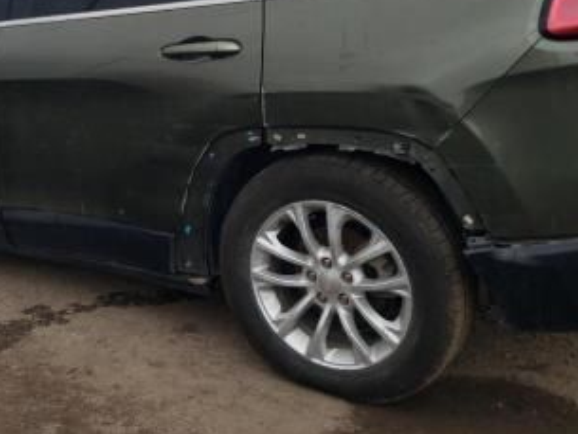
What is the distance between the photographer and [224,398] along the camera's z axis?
324cm

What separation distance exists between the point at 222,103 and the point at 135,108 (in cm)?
35

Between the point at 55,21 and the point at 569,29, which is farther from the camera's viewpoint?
the point at 55,21

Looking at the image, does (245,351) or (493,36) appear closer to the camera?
(493,36)

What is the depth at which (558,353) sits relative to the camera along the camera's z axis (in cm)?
359

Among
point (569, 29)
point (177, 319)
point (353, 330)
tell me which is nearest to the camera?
point (569, 29)

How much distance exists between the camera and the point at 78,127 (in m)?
3.40

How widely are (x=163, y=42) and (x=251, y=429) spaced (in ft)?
4.10

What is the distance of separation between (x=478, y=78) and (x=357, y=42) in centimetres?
37

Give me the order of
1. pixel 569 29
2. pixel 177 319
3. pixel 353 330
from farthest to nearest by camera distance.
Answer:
pixel 177 319, pixel 353 330, pixel 569 29

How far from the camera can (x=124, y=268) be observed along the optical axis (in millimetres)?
3564

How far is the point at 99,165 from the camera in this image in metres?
3.41

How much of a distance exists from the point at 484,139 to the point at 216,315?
5.03 ft

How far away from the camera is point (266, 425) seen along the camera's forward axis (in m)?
3.08

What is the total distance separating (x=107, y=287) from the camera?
4117mm

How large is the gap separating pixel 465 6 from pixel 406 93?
11.4 inches

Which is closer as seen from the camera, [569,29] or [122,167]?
[569,29]

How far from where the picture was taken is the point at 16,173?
143 inches

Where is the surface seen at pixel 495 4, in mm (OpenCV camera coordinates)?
(565, -582, 2696)

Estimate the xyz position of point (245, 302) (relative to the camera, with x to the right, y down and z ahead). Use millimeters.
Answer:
(-145, 279, 3260)

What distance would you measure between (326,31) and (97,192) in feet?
3.52

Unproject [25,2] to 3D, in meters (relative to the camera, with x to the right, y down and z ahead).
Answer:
(-0.97, -0.79, 3.50)

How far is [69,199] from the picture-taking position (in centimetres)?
354
